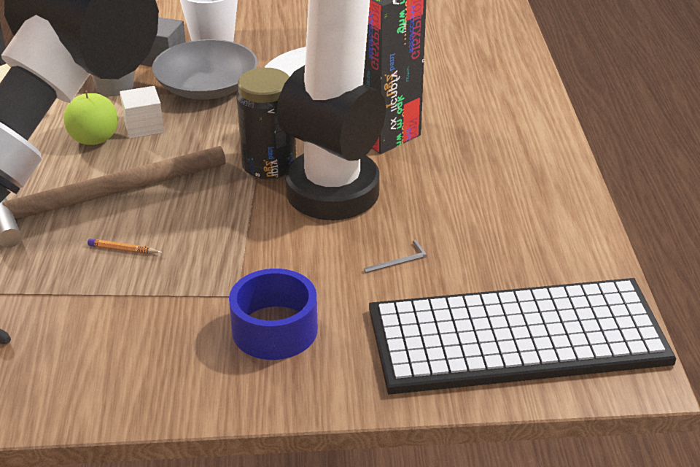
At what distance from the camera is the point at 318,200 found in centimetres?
134.2

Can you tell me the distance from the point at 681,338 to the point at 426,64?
1.094 metres

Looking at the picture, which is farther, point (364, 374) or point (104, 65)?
point (364, 374)

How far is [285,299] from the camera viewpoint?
1.230 meters

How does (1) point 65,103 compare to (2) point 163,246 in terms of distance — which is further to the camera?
(1) point 65,103

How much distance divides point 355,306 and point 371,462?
99.9cm

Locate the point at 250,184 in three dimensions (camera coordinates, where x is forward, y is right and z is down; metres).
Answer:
(1.421, -0.126, -0.063)

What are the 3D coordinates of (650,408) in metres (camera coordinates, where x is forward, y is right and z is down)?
(1.115, 0.300, 0.174)

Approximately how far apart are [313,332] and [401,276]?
0.147 m

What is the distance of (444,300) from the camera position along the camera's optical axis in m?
1.218

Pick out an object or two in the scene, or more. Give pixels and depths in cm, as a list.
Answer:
- keyboard [516, 336]: 117.4 cm
- hex key [399, 260]: 129.2 cm

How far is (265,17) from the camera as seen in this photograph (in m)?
1.788

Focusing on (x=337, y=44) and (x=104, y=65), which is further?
(x=337, y=44)

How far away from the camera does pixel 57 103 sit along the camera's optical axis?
157.8 centimetres

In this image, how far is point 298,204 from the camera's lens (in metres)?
1.365

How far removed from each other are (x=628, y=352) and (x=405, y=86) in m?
0.476

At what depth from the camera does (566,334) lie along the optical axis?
1.179 m

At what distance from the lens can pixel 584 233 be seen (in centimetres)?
134.0
